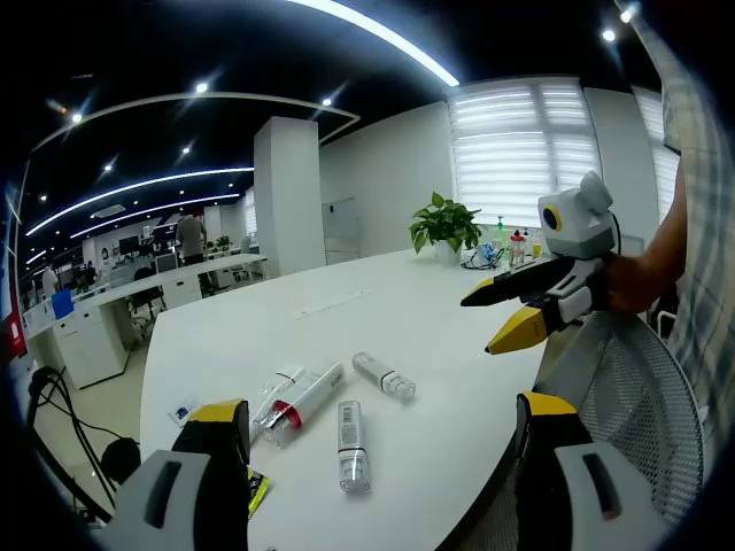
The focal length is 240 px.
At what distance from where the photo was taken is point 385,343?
47.0 cm

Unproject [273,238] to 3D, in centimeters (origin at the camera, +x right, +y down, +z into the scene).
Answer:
(-126.7, -63.9, 268.6)

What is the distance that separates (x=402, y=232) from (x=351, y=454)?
306.5cm

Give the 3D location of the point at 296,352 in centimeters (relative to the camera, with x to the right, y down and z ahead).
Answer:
(-16.1, 12.1, 44.7)

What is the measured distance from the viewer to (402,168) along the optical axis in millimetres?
2880

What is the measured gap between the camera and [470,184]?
2359mm

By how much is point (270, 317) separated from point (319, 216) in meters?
2.620

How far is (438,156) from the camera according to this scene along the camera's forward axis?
2.513 m

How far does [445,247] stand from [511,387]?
967 mm

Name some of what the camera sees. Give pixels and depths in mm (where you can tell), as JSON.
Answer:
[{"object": "red band", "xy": [295, 418]}, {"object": "white table", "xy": [379, 310], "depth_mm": 643}, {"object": "potted plant", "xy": [443, 223], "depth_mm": 1131}, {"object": "small clear bottle", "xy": [384, 374]}]

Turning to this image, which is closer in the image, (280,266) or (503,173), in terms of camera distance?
(503,173)

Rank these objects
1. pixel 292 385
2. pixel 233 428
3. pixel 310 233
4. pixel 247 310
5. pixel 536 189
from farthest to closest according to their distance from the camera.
pixel 310 233, pixel 536 189, pixel 247 310, pixel 292 385, pixel 233 428

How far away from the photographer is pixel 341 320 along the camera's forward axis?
0.592 metres

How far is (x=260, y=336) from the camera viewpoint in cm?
51.6

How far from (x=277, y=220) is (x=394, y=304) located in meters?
2.451

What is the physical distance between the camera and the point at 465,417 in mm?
265

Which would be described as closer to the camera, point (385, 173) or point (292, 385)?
point (292, 385)

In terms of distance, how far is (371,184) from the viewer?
10.727 ft
